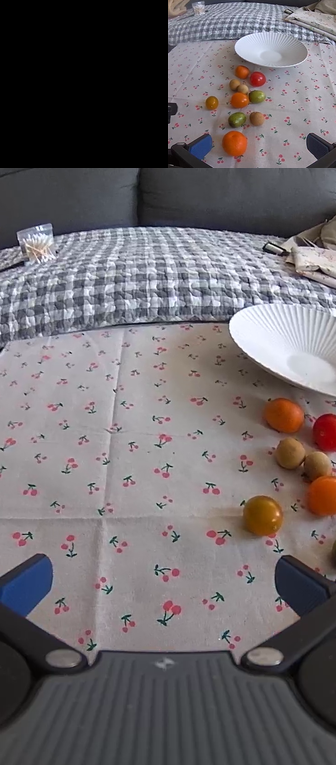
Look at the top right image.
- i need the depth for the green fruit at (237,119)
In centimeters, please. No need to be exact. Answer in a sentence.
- The camera sees the green fruit at (237,119) at a depth of 26 cm.
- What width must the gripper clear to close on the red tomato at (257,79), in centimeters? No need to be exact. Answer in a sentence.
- From the image, the width of the red tomato at (257,79) is estimated at 4 cm.
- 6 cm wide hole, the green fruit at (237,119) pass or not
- Yes
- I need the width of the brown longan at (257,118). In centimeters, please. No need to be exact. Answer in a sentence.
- A gripper closing on the brown longan at (257,118) needs an opening of about 3 cm.
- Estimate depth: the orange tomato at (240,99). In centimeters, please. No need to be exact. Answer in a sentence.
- The orange tomato at (240,99) lies at roughly 30 cm from the camera.
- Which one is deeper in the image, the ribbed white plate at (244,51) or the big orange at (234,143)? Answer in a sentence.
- Ranking the big orange at (234,143) and the ribbed white plate at (244,51) by depth, the farther comes out as the ribbed white plate.
